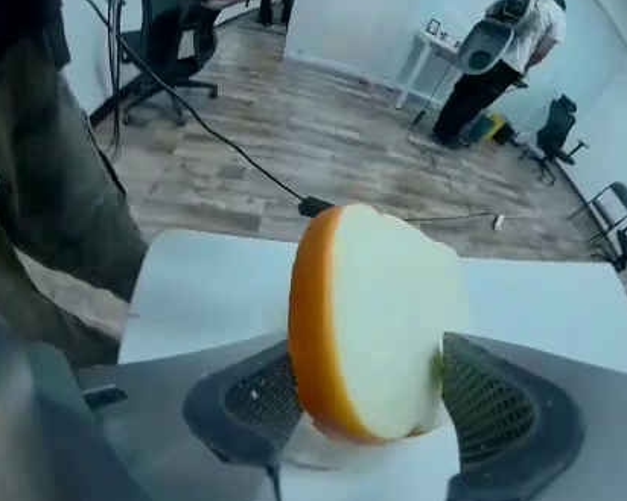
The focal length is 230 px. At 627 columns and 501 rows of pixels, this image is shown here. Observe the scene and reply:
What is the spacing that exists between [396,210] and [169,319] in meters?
1.264

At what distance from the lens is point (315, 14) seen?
5.357ft

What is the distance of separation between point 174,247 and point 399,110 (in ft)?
7.957

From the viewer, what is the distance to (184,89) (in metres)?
1.523

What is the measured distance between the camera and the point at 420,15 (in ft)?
4.704

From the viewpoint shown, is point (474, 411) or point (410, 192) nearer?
point (474, 411)

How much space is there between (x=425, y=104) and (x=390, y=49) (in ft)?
2.517

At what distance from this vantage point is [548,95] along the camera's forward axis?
1652mm

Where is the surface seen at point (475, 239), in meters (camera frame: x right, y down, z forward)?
(1.020, -0.050, 1.225)

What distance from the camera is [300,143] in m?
1.406

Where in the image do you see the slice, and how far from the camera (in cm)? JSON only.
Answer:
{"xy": [373, 319], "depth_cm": 7.5}

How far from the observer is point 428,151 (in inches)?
64.66

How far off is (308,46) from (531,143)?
3.329 m

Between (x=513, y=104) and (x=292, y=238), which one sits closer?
(x=292, y=238)

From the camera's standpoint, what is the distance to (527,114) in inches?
78.63

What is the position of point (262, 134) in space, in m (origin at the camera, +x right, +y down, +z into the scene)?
(-0.351, -0.724, 1.393)

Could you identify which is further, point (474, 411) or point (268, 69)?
point (268, 69)

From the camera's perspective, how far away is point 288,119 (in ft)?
4.976
